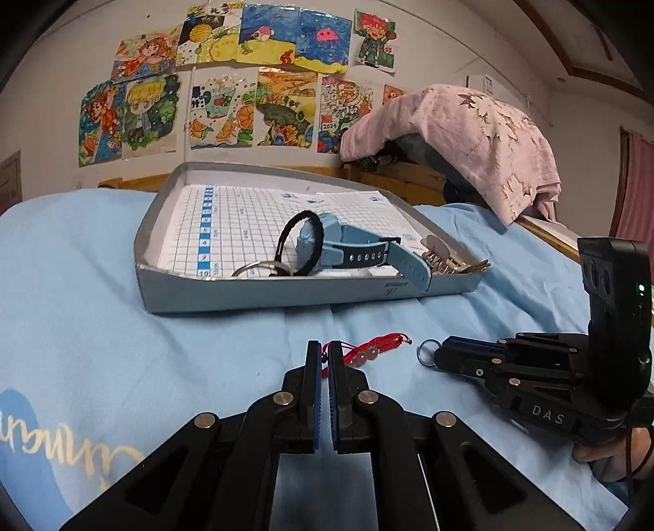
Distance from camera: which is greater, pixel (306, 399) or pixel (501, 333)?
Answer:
As for pixel (306, 399) and pixel (501, 333), the farther away is pixel (501, 333).
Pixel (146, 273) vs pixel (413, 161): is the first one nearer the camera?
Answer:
Yes.
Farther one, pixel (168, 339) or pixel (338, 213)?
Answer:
Between pixel (168, 339) and pixel (338, 213), the object deeper in the scene is pixel (338, 213).
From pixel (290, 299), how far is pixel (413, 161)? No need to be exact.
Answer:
As the crow flies, pixel (290, 299) to pixel (413, 161) is 30 inches.
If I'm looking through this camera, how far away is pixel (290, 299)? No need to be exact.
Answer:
The camera is separated from pixel (290, 299) by 7 inches.
